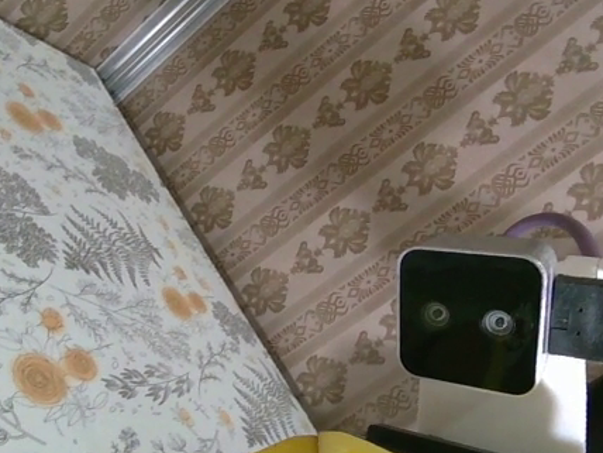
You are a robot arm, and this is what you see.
**Report the depth value at the spot at 285,195.**
0.748 m

**Report the depth value at the spot at 237,340.**
0.626 m

**Report the depth value at the spot at 21,64.**
0.626 m

**Report the depth value at the spot at 447,158.**
0.682 m

**Report the depth value at the spot at 527,274.**
0.146 m

**Report the depth value at the spot at 148,35.**
0.808 m

